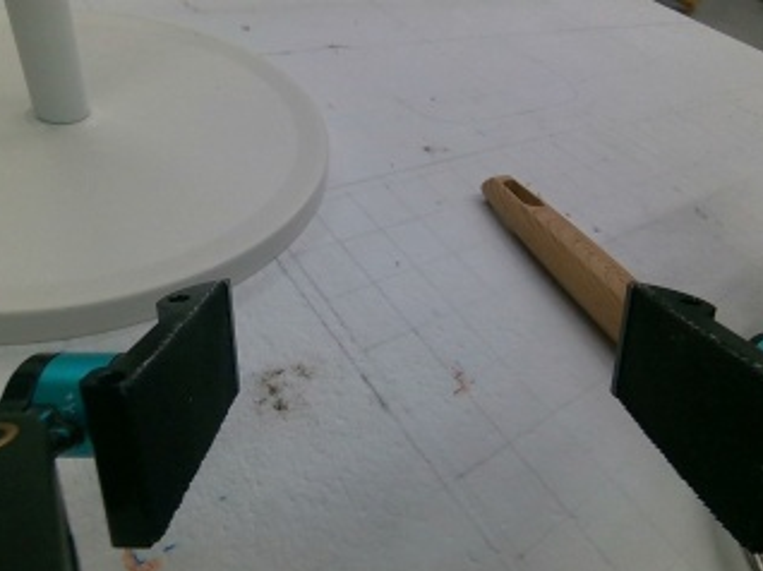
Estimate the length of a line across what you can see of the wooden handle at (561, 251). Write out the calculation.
Actual size ≈ 1.9 cm
Edge pixels: (545, 268), (579, 234)
Size in the image = √((579 - 545)² + (268 - 234)²) = 48 px
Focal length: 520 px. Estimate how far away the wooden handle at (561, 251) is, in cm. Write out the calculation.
Depth = focal length × actual size / size in the image = 520 × 1.9 / 48 = 20.6 cm
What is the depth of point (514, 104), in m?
0.323
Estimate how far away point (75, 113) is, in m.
0.201
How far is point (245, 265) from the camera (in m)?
0.176
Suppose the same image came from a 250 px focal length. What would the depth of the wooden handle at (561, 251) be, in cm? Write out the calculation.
Depth = focal length × actual size / size in the image = 250 × 1.9 / 48 = 9.9 cm
